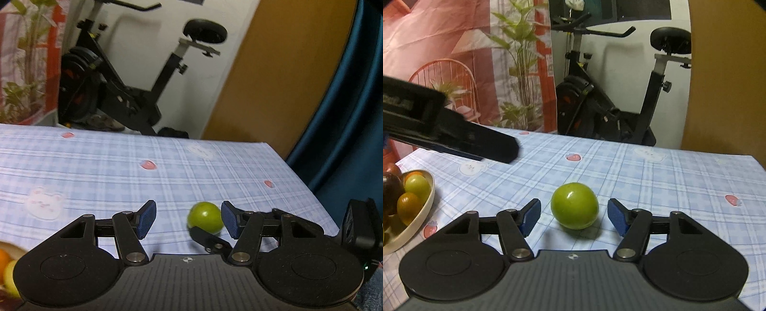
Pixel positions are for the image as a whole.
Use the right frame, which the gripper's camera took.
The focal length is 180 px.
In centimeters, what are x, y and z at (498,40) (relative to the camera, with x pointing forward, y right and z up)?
(75.5, -40.4, 63.5)

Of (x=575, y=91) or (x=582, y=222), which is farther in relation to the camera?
(x=575, y=91)

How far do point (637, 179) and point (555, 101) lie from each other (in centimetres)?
100.2

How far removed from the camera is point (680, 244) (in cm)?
5.4

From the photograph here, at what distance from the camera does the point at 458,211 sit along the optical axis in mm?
193

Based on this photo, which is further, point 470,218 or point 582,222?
point 582,222

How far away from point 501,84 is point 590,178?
2.869 ft

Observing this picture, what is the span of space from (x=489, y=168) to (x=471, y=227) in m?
0.24

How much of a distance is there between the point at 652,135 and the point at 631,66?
51.9 cm

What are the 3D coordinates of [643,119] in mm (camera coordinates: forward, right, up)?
(834, 354, 194)

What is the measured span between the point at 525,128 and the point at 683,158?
0.95 metres

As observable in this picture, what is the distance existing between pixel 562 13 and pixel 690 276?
1.84 metres

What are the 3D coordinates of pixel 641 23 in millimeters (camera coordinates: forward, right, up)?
(826, 438, 852)

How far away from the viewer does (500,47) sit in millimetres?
779

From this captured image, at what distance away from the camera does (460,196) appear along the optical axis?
0.722 ft

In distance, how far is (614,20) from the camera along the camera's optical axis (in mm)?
1047

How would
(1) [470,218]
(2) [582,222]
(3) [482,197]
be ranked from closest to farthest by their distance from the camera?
(1) [470,218] → (2) [582,222] → (3) [482,197]

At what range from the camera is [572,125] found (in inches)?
49.04

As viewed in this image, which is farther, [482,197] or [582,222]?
[482,197]

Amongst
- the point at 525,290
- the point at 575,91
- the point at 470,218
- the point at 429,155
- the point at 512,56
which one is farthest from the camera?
the point at 575,91

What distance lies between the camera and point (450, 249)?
49 mm

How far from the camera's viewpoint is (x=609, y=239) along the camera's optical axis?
15.8 centimetres

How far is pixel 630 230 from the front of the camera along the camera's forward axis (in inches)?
2.87
